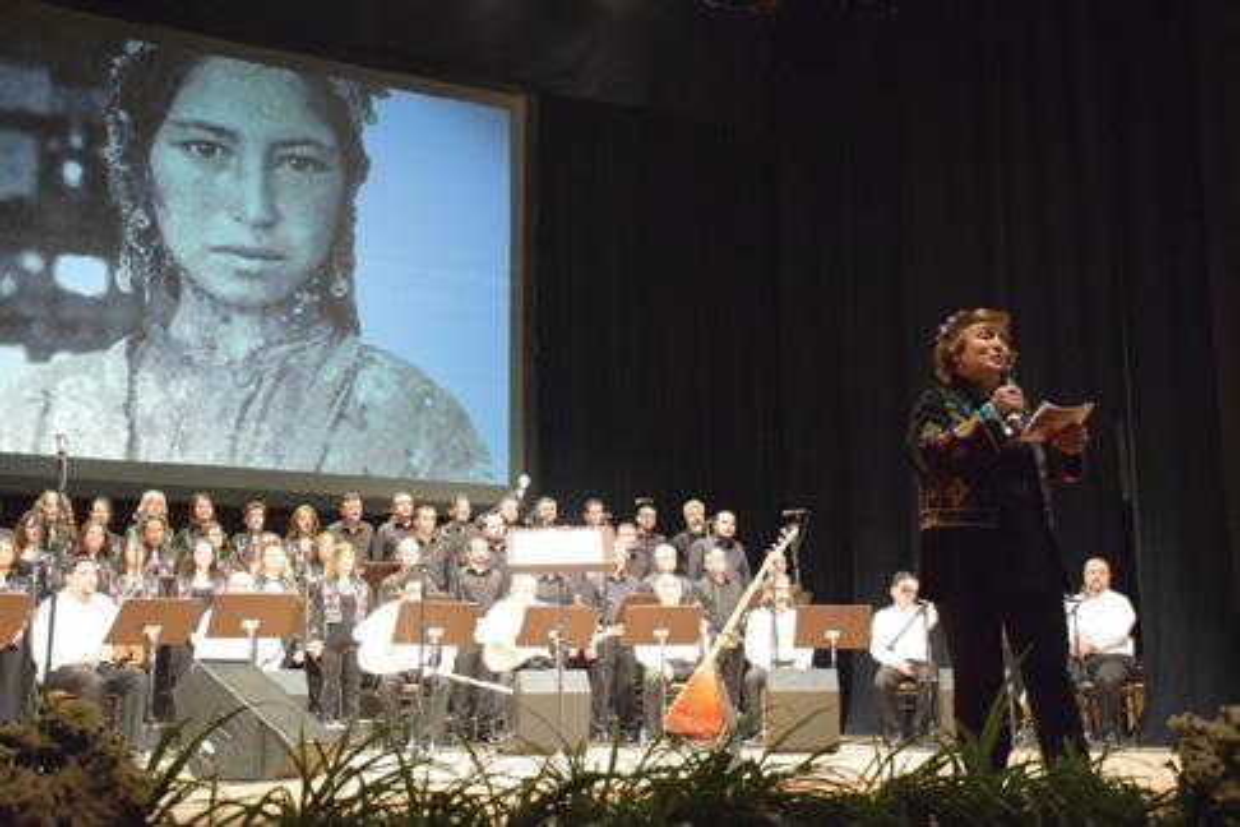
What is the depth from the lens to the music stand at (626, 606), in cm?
992.2
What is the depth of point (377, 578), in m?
10.320
